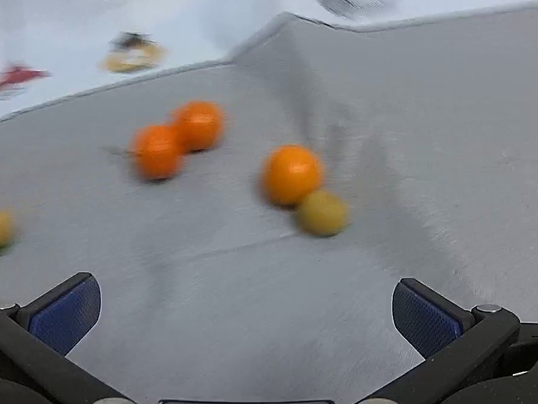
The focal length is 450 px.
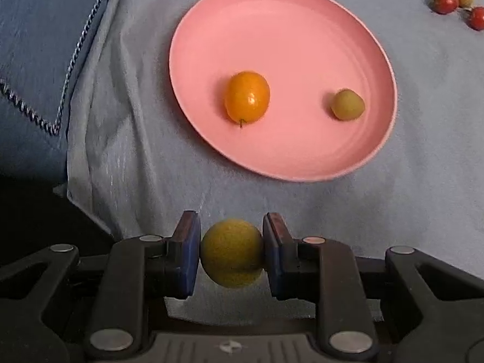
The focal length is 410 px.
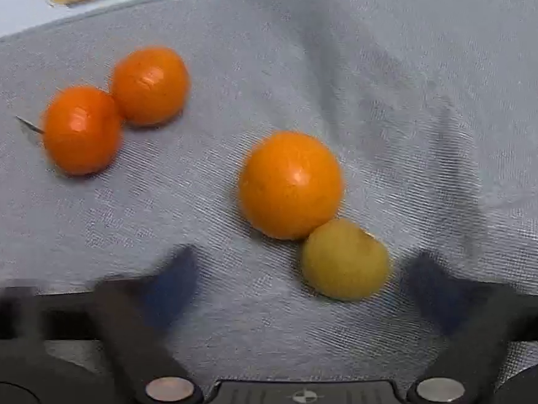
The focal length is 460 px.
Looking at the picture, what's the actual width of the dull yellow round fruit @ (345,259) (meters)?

Around 0.029 m across.

